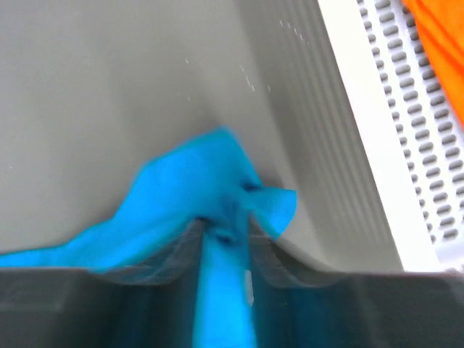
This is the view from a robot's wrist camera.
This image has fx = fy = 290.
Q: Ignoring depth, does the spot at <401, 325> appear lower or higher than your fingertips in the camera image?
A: lower
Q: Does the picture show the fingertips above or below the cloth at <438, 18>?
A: below
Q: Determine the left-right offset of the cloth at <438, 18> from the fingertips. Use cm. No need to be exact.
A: 14 cm to the right
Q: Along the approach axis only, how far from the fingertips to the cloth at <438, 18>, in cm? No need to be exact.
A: 11 cm
